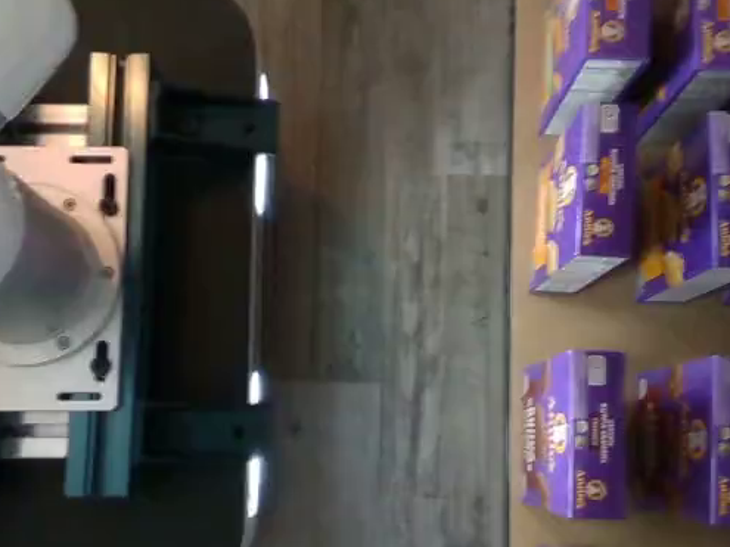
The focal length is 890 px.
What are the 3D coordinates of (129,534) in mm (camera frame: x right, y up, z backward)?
(-179, -197, -664)

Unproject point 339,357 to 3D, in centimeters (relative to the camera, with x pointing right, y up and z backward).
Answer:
(-2.9, -9.7, -102.4)

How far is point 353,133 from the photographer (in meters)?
1.078

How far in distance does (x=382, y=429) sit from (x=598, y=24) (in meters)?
0.484

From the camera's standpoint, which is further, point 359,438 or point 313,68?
point 313,68

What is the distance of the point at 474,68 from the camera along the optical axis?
109.3 cm

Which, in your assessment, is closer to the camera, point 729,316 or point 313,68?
point 729,316

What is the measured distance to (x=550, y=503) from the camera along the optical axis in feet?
2.592

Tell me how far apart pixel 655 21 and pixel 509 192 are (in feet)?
0.802

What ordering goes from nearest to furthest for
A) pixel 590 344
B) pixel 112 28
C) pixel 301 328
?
pixel 112 28 → pixel 590 344 → pixel 301 328

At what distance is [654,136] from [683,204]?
0.153 metres

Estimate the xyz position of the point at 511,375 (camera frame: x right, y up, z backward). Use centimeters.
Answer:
(15.8, -11.0, -96.0)

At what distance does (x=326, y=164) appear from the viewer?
1.070m

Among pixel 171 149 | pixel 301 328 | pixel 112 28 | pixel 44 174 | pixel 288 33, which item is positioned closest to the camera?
pixel 44 174

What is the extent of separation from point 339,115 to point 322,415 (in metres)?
0.360

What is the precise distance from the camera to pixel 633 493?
902mm

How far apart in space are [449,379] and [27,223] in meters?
0.609

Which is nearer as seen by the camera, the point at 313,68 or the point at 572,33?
the point at 572,33

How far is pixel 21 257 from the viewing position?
503 mm

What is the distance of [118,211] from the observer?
2.090 ft

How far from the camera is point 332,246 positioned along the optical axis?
1.050 m

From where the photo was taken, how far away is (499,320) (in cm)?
103.6

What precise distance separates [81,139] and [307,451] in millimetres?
457
